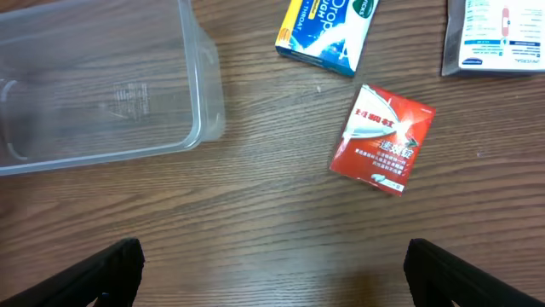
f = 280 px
What depth would a depth sensor at the camera report for the spot at pixel 112,223?
1: 33.6 cm 2: 68.4 cm
Answer: 1
Determine the distance from the spot at pixel 271,133 to the spot at pixel 493,186.
1: 32.7 cm 2: 22.7 cm 3: 47.1 cm 4: 67.9 cm
Answer: 2
Estimate the real-world distance between the spot at pixel 112,223 and the spot at pixel 323,115.
1: 54.4 cm 2: 202.9 cm 3: 105.1 cm 4: 28.2 cm
Answer: 4
Which is further into the scene, the spot at pixel 137,234 or the spot at pixel 493,186?
1: the spot at pixel 493,186 2: the spot at pixel 137,234
Answer: 2
Find the distance between the spot at pixel 306,244 and the camera.
1: 50.0 cm 2: 18.0 cm 3: 30.0 cm 4: 83.3 cm
Answer: 3
Estimate the distance between the camera and the spot at pixel 271,133.
1: 42.5 cm 2: 30.2 cm
Answer: 2
Find the depth of the spot at pixel 186,262.
1: 55.6 cm 2: 32.3 cm
Answer: 2
